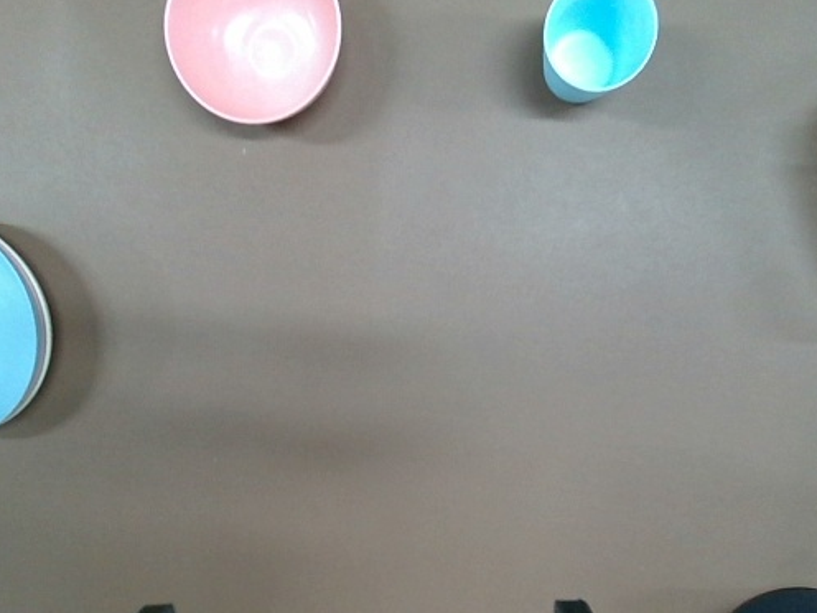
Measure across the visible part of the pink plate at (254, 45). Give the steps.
Real size ≈ 13.0 cm
Opposite edges: (168, 51), (338, 51)
Size in the image = 338 − 168 = 170 px
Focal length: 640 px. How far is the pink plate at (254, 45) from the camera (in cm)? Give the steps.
Depth = focal length × real size / size in the image = 640 × 13.0 / 170 = 48.9 cm
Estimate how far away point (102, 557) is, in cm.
61.8
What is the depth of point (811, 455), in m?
0.548
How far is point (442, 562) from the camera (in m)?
0.591
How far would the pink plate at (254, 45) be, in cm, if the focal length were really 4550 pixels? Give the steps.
Depth = focal length × real size / size in the image = 4550 × 13.0 / 170 = 347.9 cm
